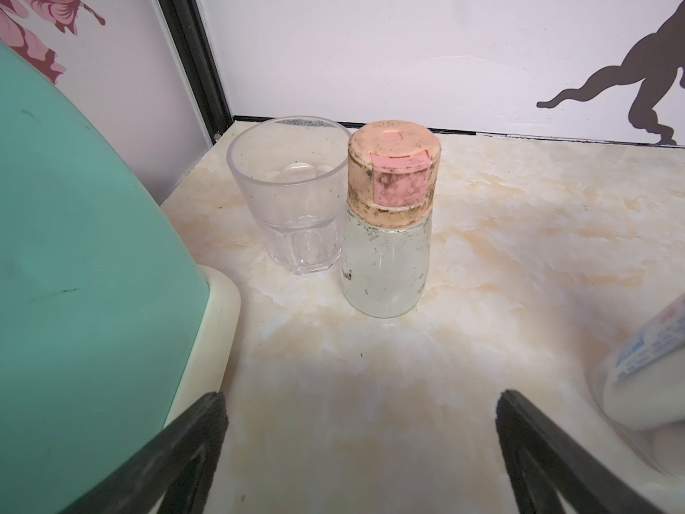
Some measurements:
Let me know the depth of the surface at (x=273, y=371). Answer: 18.6 centimeters
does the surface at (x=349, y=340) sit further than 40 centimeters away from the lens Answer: nope
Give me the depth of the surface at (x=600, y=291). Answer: 21.4 centimeters
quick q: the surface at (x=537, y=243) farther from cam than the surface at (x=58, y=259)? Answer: yep
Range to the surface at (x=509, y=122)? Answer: 38.7 centimeters
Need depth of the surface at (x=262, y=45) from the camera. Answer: 37.7 centimeters
